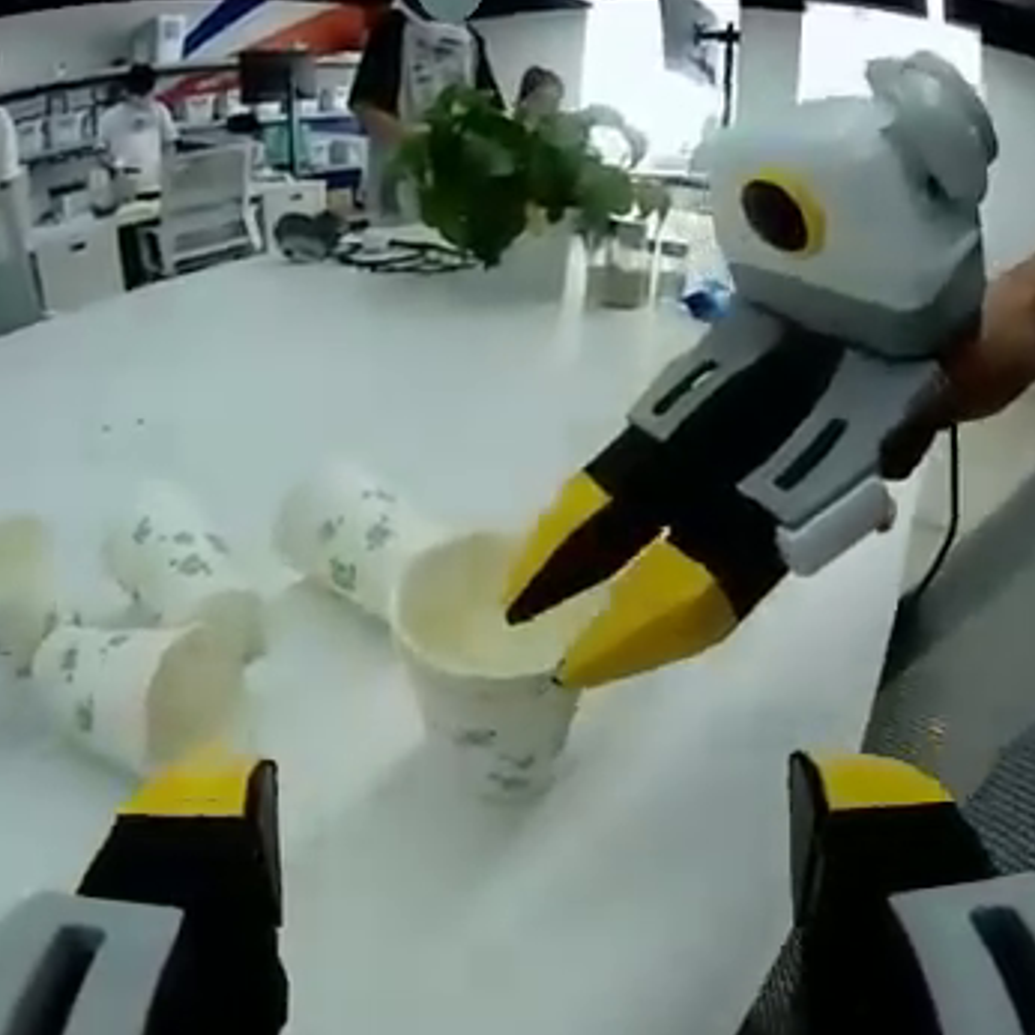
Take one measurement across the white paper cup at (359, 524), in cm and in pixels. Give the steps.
True size: about 5.8 cm
Edge pixels: (320, 583), (384, 488)
Size in the image = sqrt((384 - 320)^2 + (583 - 488)^2) = 115 px
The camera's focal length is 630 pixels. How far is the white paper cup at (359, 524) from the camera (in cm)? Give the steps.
Depth = focal length * true size / size in the image = 630 * 5.8 / 115 = 31.8 cm
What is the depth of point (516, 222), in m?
0.820
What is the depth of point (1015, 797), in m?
0.188
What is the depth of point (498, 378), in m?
0.617
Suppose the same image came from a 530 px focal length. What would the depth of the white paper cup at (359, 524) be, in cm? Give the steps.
Depth = focal length * true size / size in the image = 530 * 5.8 / 115 = 26.7 cm
